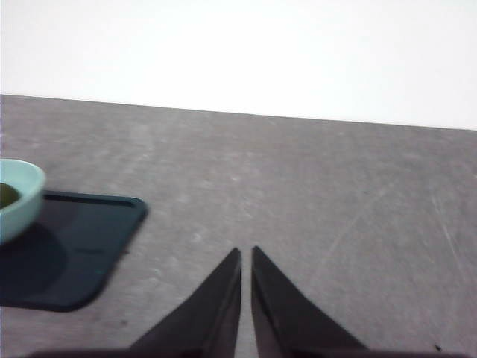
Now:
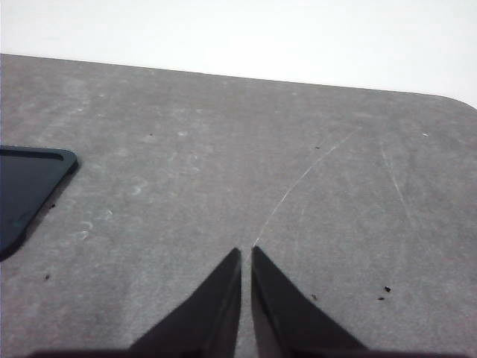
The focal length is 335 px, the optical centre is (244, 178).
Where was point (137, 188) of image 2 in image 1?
[197, 235]
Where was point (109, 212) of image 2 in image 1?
[175, 259]
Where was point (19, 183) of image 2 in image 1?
[99, 230]
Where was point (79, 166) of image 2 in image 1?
[147, 213]
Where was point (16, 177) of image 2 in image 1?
[96, 225]
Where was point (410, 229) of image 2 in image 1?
[462, 284]
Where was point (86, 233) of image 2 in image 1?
[155, 280]
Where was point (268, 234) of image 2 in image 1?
[319, 286]
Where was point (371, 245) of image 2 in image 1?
[422, 301]
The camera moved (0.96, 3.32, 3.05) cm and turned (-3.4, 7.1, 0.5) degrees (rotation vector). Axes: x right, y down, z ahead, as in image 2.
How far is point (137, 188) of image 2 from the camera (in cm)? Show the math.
In image 1: (197, 235)
Lens distortion: small
Without the rotation = (197, 235) rotated by (3.4, -7.1, -0.5) degrees = (155, 216)
Disparity in y = 216 − 188 = 28 px
Pixels from centre = 216 − 178 = 38 px
Depth = (focal length × move down − pixels from centre × move ahead) / disparity = (335 × 3.32 − 38 × 3.05) / 28 = (1112.2 − 115.9) / 28 = 996.3 / 28 = 35.6 cm
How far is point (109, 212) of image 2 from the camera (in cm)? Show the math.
In image 1: (175, 259)
Lens distortion: small
Without the rotation = (175, 259) rotated by (3.4, -7.1, -0.5) degrees = (132, 241)
Disparity in y = 241 − 212 = 29 px
Pixels from centre = 241 − 178 = 63 px
Depth = (focal length × move down − pixels from centre × move ahead) / disparity = (335 × 3.32 − 63 × 3.05) / 29 = (1112.2 − 192.15) / 29 = 920.05 / 29 = 31.7 cm
